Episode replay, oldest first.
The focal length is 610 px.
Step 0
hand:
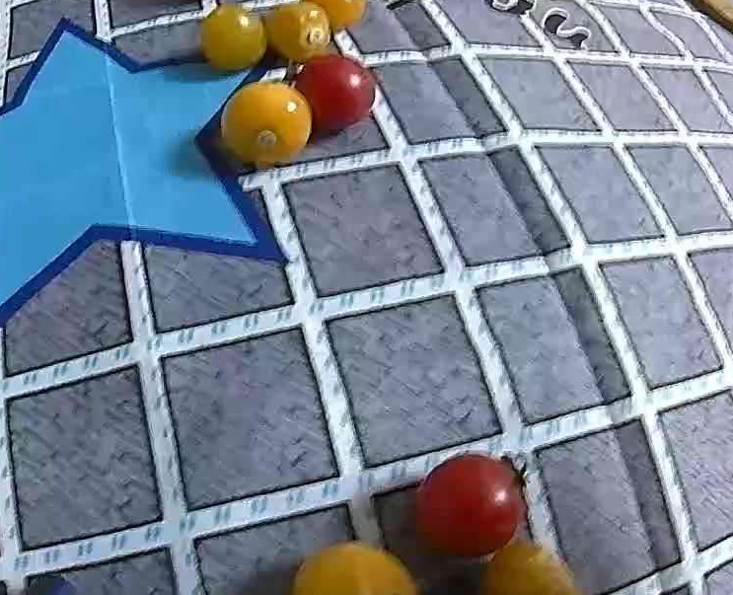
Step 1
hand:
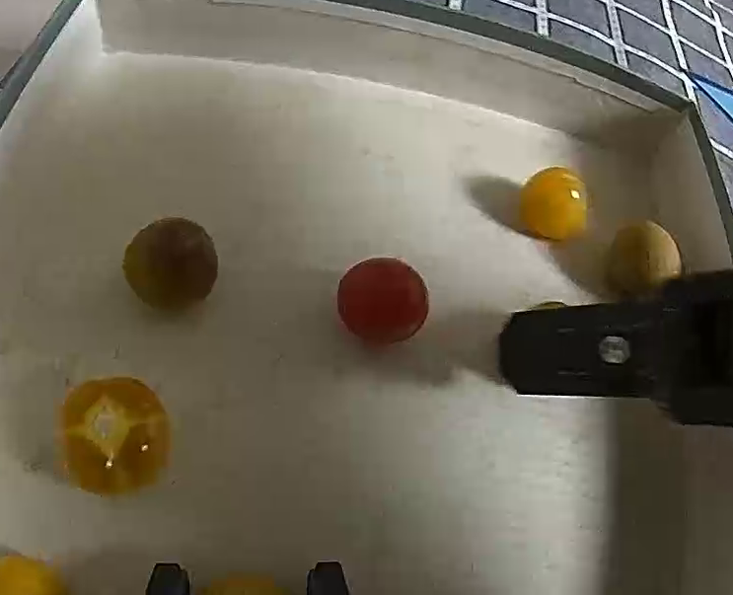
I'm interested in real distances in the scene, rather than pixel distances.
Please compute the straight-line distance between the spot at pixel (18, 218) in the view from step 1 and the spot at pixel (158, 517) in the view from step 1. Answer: 9.3 centimetres
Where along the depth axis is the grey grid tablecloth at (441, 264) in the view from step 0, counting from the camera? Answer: 15.7 centimetres
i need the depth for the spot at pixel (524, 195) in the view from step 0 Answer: 17.3 centimetres
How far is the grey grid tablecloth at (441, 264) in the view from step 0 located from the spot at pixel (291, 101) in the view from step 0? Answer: 5.7 centimetres
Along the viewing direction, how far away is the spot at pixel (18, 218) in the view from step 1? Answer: 14.9 centimetres
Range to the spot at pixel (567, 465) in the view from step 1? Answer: 14.8 centimetres
